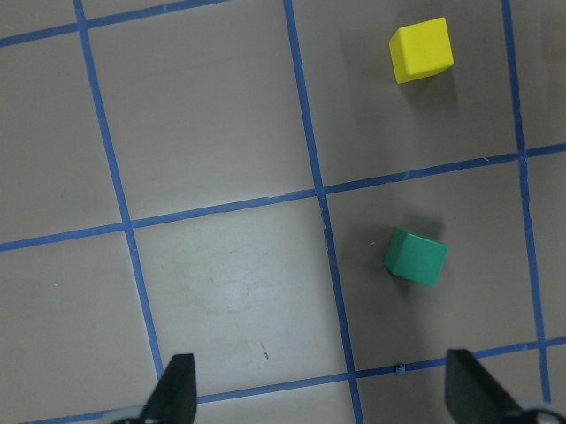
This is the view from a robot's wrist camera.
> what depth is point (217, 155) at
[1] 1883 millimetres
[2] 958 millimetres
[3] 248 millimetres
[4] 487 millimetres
[4]
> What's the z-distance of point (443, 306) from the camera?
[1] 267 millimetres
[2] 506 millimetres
[2]
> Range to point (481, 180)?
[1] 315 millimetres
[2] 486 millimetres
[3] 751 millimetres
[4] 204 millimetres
[2]
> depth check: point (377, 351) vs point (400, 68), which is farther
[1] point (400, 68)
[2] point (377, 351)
[2]
